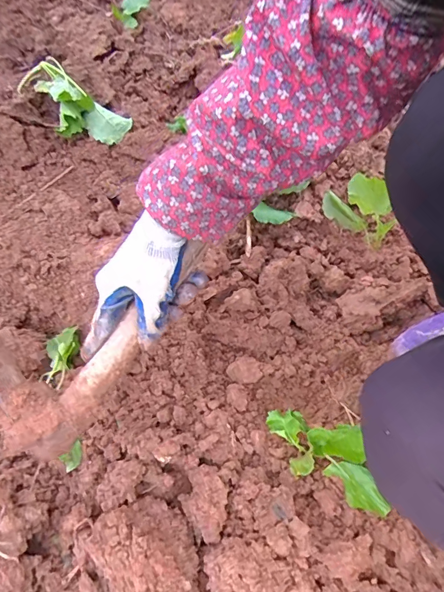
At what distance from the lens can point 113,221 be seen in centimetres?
68.9

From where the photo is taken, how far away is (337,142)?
1.049 feet

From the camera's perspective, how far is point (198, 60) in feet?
3.203

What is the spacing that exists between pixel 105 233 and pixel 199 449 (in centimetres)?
38.7

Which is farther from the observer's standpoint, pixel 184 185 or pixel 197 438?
pixel 197 438

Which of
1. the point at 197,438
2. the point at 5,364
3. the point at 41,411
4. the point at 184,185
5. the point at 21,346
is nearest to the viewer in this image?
the point at 184,185

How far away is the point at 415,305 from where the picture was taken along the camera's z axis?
22.42 inches

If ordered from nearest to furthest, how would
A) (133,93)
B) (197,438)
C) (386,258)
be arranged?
(197,438) → (386,258) → (133,93)

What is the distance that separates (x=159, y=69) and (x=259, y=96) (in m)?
0.811

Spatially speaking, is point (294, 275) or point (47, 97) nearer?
point (294, 275)

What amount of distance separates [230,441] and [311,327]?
0.612 ft

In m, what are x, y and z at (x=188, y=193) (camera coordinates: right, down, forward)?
(-0.027, -0.084, 0.331)

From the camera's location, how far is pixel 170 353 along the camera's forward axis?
51.8 centimetres

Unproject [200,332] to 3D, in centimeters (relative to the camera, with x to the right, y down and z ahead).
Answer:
(-2.9, 5.0, 55.4)

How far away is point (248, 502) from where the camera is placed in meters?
0.450

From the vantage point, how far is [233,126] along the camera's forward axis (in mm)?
315

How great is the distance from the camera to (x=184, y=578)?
395mm

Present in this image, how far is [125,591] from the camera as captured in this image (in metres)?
0.384

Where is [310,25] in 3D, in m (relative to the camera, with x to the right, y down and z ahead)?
(0.061, -0.187, 0.281)

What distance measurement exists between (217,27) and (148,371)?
96.0cm

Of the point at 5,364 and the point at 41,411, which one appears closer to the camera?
the point at 41,411

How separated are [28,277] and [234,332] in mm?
321

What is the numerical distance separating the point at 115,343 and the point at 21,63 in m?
0.886
